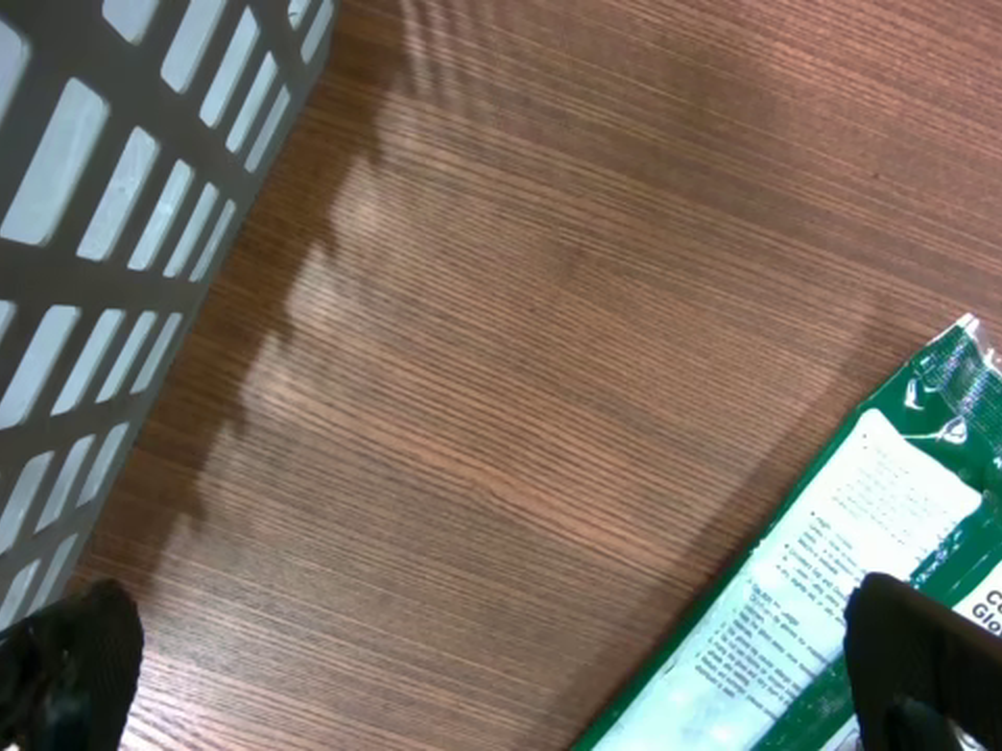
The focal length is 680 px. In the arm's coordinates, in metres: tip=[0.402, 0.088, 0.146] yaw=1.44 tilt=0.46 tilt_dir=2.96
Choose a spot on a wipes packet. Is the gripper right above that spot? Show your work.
Wipes packet: pixel (955, 497)
Going straight down, the gripper lands at: (480, 470)
Offset right in the image ≈ 0.175 m
Offset up in the image ≈ -0.007 m
Image right, in the arm's axes = (cos(yaw), sin(yaw)) = (cos(1.44), sin(1.44)) = (0.130, 0.991)
Image up, in the arm's axes = (-sin(yaw), cos(yaw)) = (-0.991, 0.130)
Move = offset right * image right + offset up * image up = 0.175 * (0.130, 0.991) + (-0.007) * (-0.991, 0.130) = (0.030, 0.173) m
Goal = tip + move = (0.402, 0.088) + (0.030, 0.173) = (0.432, 0.261) m
Length of the move = sqrt(0.030^2 + 0.173^2) = 0.176 m
Lined up (within 0.02 m)? 0.176 >= 0.02, so no
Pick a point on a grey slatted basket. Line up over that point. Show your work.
Grey slatted basket: pixel (55, 132)
Going straight down, the gripper lands at: (480, 470)
Offset right in the image ≈ -0.066 m
Offset up in the image ≈ 0.070 m
Image right, in the arm's axes = (cos(yaw), sin(yaw)) = (cos(1.44), sin(1.44)) = (0.130, 0.991)
Image up, in the arm's axes = (-sin(yaw), cos(yaw)) = (-0.991, 0.130)
Move = offset right * image right + offset up * image up = -0.066 * (0.130, 0.991) + 0.070 * (-0.991, 0.130) = (-0.078, -0.056) m
Goal = tip + move = (0.402, 0.088) + (-0.078, -0.056) = (0.324, 0.032) m
Length of the move = sqrt((-0.078)^2 + (-0.056)^2) = 0.096 m
Lined up to begin with (within 0.02 m)? 0.096 >= 0.02, so no
